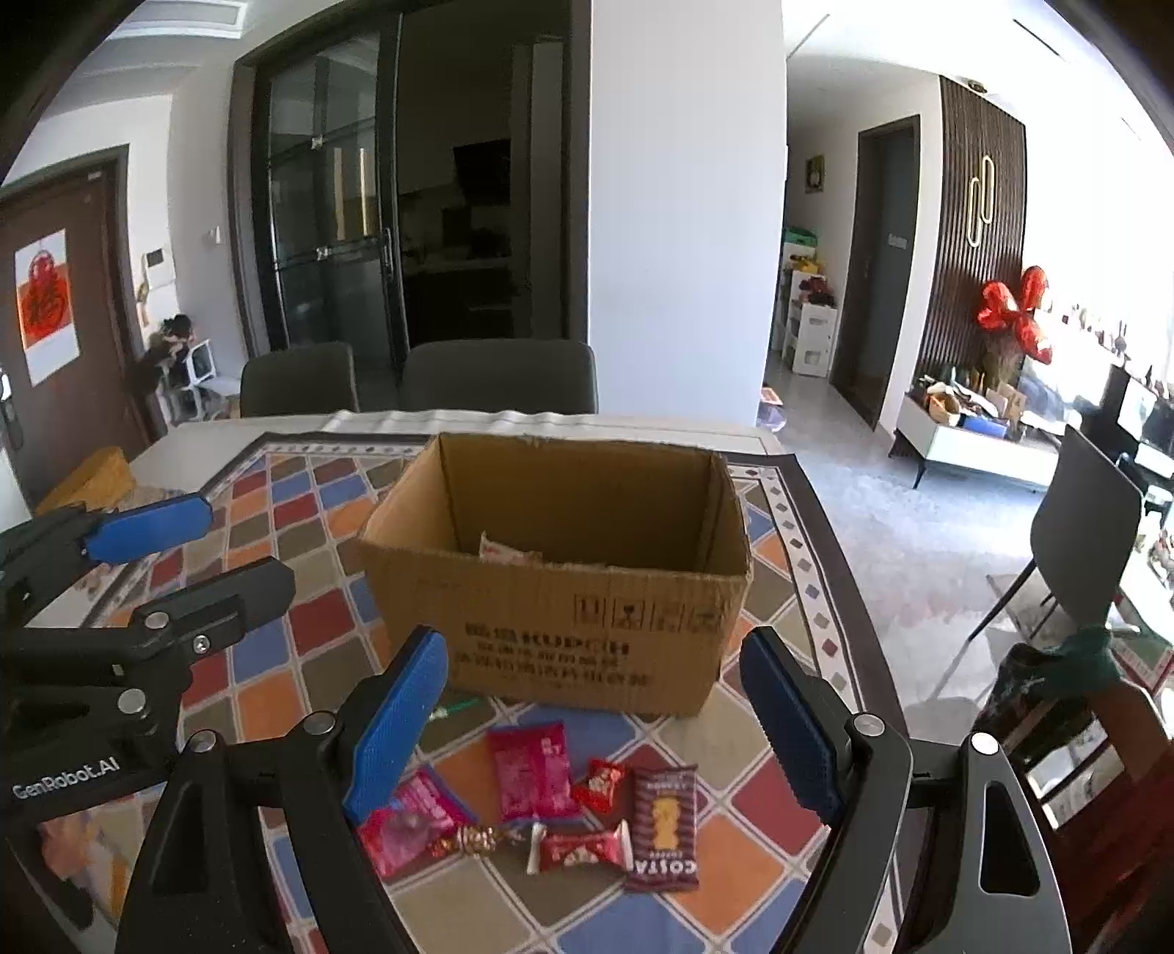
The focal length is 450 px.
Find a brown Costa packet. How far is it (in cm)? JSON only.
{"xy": [662, 830], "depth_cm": 23.2}
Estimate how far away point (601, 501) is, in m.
0.38
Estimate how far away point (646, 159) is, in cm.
105.2
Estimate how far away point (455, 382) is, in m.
0.78
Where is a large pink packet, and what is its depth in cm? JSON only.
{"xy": [533, 771], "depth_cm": 26.2}
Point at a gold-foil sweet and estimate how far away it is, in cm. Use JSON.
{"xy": [475, 839], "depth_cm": 21.7}
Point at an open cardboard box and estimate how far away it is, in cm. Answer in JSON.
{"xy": [588, 624], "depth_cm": 25.2}
